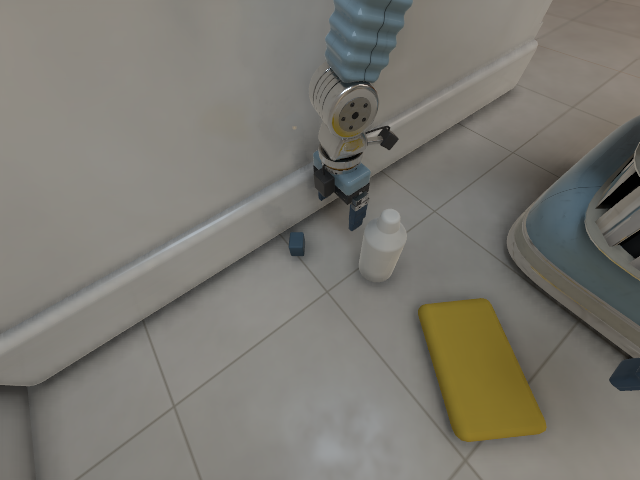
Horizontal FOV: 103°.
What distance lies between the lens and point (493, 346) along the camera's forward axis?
0.41 metres

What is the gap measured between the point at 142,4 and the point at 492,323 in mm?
607

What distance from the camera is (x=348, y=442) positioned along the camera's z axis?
15.12 inches

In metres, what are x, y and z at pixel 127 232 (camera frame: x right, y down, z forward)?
(-0.279, -0.011, 0.371)

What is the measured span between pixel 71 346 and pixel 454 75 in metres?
0.95

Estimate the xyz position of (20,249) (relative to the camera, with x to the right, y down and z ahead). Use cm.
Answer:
(-35.5, 1.1, 30.3)

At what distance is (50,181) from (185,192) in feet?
0.46

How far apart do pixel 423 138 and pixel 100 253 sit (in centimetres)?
73.7

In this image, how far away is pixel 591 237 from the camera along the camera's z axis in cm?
36.0

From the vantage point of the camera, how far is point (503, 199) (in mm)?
612

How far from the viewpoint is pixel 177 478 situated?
0.37 meters

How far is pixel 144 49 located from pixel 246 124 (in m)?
0.14

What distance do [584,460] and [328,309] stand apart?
41.9 cm

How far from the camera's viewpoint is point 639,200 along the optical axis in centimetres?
33.7

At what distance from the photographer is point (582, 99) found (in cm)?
80.6

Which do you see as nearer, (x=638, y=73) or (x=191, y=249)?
(x=191, y=249)

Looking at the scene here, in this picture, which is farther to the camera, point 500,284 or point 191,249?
point 500,284

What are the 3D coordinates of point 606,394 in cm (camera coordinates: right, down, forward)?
(44.7, 24.1, 39.9)

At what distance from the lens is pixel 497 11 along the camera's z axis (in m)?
0.55

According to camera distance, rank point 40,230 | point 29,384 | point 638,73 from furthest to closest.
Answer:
point 638,73 → point 29,384 → point 40,230

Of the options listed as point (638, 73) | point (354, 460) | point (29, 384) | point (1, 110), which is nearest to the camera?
point (1, 110)

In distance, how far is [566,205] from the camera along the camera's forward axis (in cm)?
41.0

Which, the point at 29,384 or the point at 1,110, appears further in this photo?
the point at 29,384
